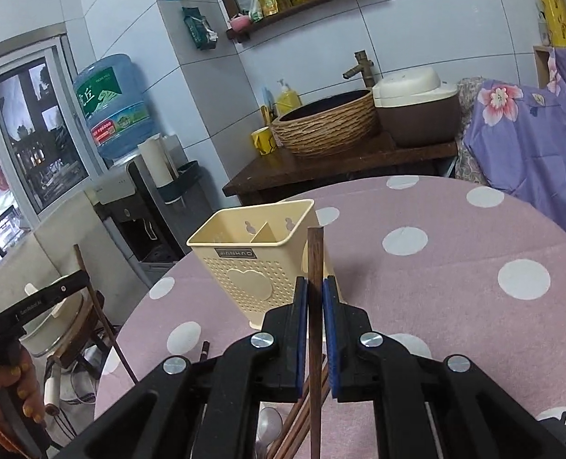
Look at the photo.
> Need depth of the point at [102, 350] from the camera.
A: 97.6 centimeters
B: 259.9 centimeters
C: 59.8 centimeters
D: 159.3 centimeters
C
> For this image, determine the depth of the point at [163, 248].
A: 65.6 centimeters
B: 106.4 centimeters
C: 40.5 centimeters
B
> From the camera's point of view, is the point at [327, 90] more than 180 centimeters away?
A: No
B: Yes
A
